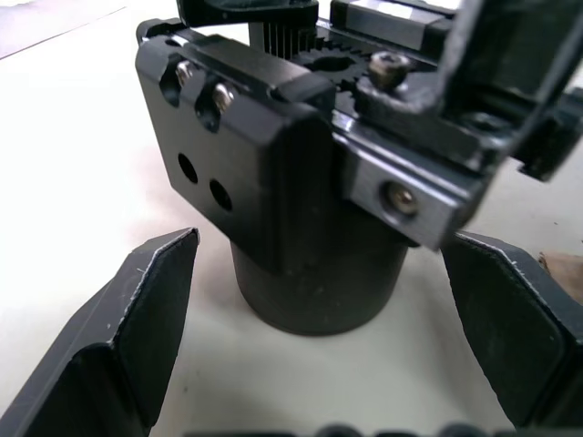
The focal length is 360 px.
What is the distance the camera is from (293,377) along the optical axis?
0.086 m

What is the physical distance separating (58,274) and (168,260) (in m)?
0.052

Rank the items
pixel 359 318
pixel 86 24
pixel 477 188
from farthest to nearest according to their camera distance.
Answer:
1. pixel 86 24
2. pixel 359 318
3. pixel 477 188

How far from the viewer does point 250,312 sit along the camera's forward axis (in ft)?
0.323

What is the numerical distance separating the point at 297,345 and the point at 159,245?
0.140 ft

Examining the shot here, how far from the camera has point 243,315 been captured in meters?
0.098

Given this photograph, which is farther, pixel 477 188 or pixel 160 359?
pixel 160 359

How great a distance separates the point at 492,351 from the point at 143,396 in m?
0.068

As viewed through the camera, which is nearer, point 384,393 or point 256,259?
point 256,259

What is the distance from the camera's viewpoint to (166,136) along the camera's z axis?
2.53 inches

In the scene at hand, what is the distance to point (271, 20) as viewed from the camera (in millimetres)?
72

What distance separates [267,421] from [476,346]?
0.049m

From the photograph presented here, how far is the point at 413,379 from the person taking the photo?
85 mm

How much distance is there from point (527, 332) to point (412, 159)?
0.134 feet

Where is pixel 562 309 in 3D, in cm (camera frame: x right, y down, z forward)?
(4.6, 1.6, 6.0)

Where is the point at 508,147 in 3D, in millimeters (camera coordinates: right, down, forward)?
(28, -9, 46)

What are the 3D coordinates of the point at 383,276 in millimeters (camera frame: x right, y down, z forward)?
(21, 13, 81)

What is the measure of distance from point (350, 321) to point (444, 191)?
0.052m

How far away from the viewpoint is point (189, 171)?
66 millimetres

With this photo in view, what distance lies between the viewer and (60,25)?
23.6 cm

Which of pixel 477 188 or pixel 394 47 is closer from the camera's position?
pixel 477 188

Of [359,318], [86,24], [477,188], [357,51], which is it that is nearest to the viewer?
[477,188]

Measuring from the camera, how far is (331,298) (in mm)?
80
